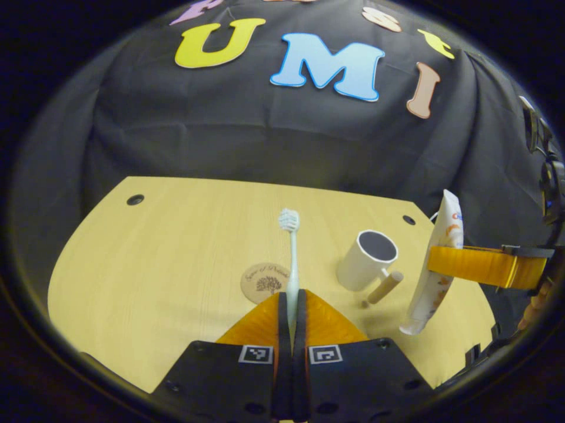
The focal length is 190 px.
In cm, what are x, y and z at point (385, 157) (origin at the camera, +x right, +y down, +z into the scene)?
(44.3, -27.1, 69.5)

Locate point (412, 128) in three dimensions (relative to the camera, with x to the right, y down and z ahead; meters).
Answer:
(0.558, -0.417, 0.594)

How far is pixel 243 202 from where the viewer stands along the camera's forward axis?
1.788 ft

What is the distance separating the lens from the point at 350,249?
1.074 ft

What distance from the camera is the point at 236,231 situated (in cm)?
43.0

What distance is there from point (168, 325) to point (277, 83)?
79.7 centimetres

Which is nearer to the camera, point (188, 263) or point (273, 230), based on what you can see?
point (188, 263)

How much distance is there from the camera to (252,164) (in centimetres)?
71.4

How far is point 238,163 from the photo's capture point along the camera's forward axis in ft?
2.321

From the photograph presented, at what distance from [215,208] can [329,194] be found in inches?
16.01

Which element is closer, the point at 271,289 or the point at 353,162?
the point at 271,289

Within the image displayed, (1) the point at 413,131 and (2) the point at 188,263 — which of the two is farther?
(1) the point at 413,131

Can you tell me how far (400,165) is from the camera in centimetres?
71.7

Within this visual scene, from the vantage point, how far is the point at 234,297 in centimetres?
28.4

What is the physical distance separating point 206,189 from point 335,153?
506mm

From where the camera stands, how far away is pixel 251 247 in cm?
39.6

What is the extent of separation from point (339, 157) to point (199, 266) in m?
0.656
